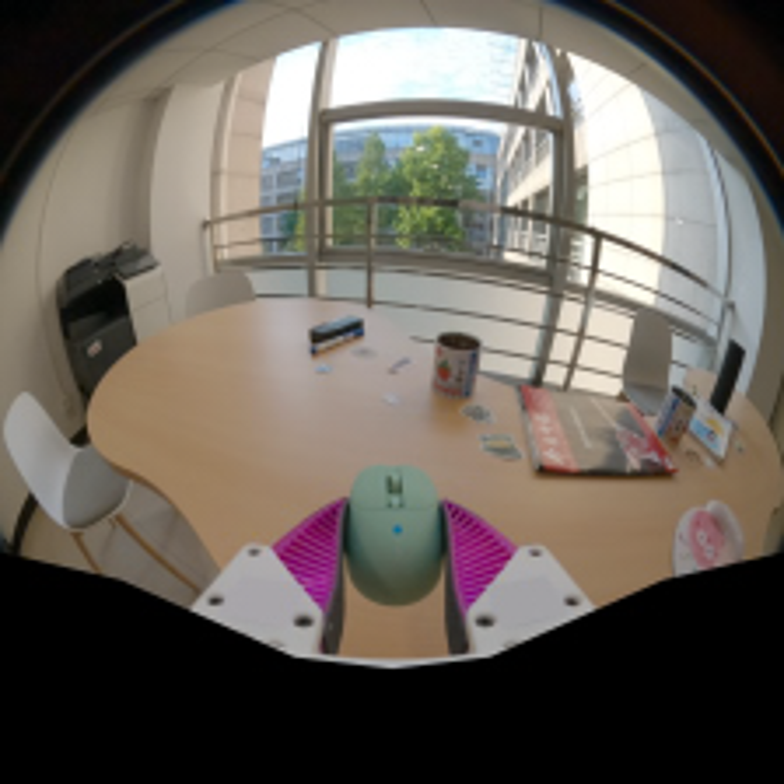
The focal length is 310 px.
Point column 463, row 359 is 7.0 cm above the table.
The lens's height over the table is 26.1 cm.
